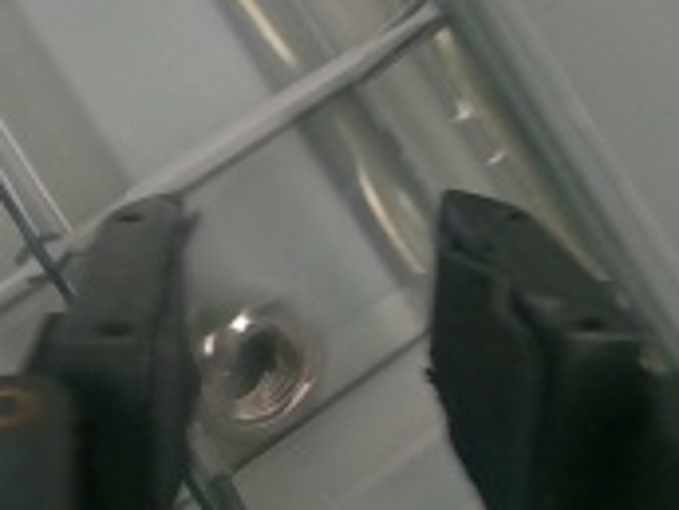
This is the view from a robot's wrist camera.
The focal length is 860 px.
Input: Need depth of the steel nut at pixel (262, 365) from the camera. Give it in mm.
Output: 155 millimeters.
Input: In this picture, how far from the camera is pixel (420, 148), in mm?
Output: 162 millimeters.
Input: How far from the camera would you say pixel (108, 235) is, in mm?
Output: 94 millimeters.
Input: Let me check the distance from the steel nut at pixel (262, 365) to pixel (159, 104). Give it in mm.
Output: 50 millimeters.
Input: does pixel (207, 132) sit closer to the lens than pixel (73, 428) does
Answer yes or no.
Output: No.
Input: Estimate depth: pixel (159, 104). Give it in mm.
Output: 149 millimeters.
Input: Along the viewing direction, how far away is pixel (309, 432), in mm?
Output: 158 millimeters.
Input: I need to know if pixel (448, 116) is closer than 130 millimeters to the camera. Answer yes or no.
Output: No.
